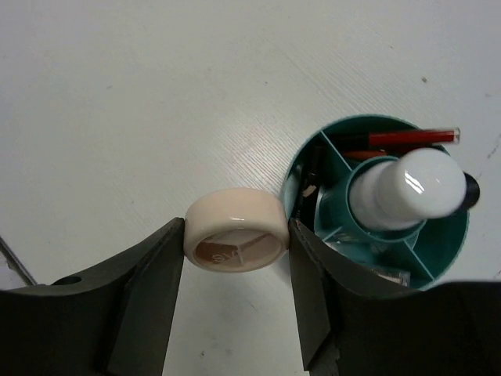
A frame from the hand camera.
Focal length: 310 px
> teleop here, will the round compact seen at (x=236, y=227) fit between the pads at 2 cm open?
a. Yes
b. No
b
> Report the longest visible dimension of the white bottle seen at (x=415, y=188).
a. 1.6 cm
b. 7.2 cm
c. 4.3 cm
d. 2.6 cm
b
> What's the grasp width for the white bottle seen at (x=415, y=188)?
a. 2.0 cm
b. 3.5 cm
b
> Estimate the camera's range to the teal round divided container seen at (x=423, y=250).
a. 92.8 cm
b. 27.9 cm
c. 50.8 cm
b
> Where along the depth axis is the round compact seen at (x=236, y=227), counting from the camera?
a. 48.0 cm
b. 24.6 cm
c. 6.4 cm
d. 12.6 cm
d
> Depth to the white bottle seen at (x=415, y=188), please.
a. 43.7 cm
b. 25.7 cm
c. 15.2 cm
c
